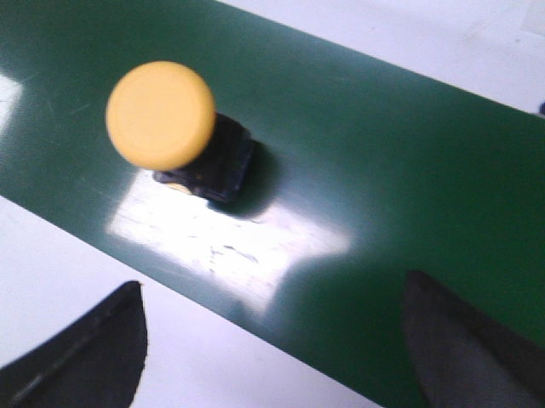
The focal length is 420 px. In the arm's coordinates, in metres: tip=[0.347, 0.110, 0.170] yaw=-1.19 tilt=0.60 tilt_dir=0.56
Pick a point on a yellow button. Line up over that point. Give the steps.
Yellow button: pixel (159, 110)
Where the gripper would land: (301, 302)
Gap right in the picture: about -0.037 m
Gap up in the picture: about 0.061 m
Picture right, in the arm's axes = (cos(yaw), sin(yaw)) = (cos(-1.19), sin(-1.19)) = (0.372, -0.928)
Picture up, in the arm's axes = (-sin(yaw), cos(yaw)) = (0.928, 0.372)
Move = gap right * picture right + gap up * picture up = -0.037 * (0.372, -0.928) + 0.061 * (0.928, 0.372) = (0.043, 0.057) m
Target = tip + move = (0.347, 0.110) + (0.043, 0.057) = (0.390, 0.167) m
Distance to move = sqrt(0.043^2 + 0.057^2) = 0.071 m
Lined up to begin with (within 0.02 m)? 0.071 >= 0.02, so no
